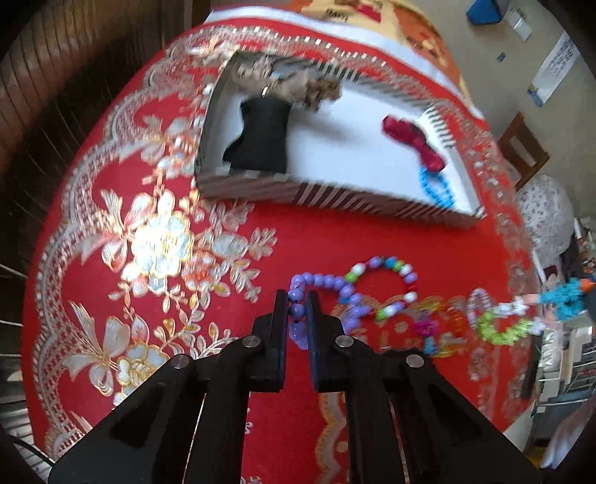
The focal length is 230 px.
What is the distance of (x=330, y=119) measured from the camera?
24.7 cm

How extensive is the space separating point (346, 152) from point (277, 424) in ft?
0.863

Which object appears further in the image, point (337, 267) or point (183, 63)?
point (183, 63)

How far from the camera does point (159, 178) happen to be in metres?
0.172

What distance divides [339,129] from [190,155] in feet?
0.552

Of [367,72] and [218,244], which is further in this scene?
[367,72]

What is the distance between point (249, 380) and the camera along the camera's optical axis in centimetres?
6.6

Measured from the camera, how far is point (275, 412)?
0.134 metres

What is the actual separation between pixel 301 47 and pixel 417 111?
227 millimetres

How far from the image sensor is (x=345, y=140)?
0.785ft

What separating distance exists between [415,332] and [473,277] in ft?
0.429

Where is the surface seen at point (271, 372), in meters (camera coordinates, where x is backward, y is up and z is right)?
(-0.069, -0.043, -0.008)

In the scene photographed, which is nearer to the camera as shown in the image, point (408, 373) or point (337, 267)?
point (408, 373)

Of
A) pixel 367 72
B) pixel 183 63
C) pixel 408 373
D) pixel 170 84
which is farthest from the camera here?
pixel 367 72

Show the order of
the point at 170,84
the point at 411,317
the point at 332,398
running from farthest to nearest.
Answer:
the point at 170,84 > the point at 411,317 > the point at 332,398

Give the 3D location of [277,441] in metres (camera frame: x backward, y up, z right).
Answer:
(-0.125, -0.148, -0.013)

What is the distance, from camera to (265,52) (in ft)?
0.743

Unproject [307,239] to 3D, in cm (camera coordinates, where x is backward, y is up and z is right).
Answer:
(-18.6, 0.3, 1.0)

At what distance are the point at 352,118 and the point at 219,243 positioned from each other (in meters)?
0.226

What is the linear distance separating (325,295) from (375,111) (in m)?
0.276

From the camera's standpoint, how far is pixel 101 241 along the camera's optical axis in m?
0.140

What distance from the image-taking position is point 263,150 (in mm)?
167

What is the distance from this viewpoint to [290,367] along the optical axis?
0.149 metres
